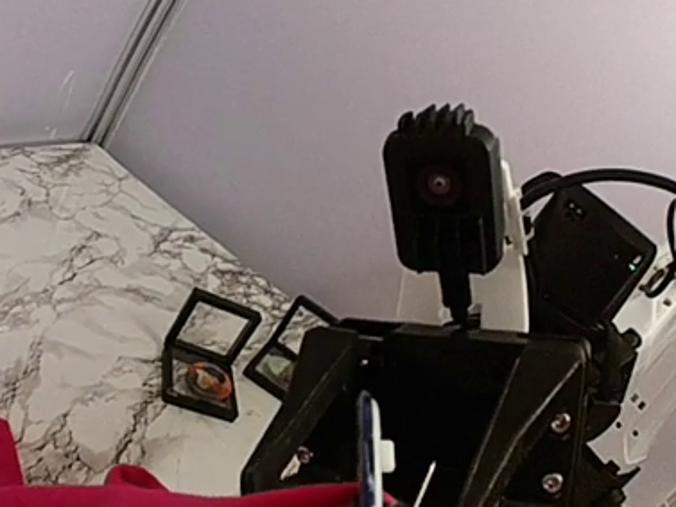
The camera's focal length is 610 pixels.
Let me know the depth of point (494, 459). Use a full sentence.
The range from the camera to point (494, 459) is 5.7 inches.
which is nearer, point (420, 473) or point (603, 76)
Use a full sentence.
Checking point (420, 473) against point (603, 76), the one with less depth is point (420, 473).
Camera-to-point (9, 124) range? Use a full sentence.
In camera coordinates, point (9, 124) has a depth of 27.2 inches.
What distance is point (6, 412) from the camera at? Use a full sentence.
Point (6, 412) sits 15.0 inches from the camera.
